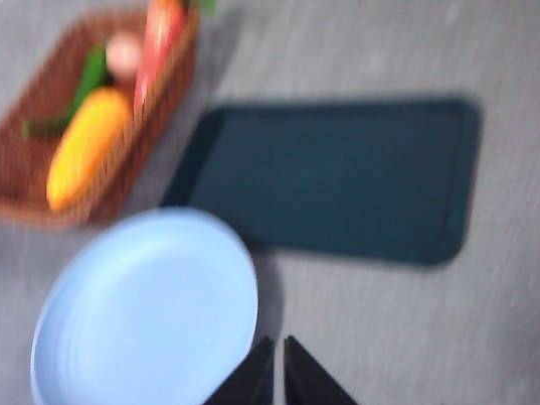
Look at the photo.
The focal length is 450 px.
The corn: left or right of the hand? left
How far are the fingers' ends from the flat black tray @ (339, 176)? 10.7 in
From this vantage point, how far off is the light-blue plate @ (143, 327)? 14.9 in
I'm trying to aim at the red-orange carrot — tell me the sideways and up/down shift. left: 4.6 in, then up: 3.7 in
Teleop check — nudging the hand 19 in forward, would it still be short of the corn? no
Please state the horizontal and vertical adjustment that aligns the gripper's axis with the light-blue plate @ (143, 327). left: 4.4 in, then down: 5.2 in
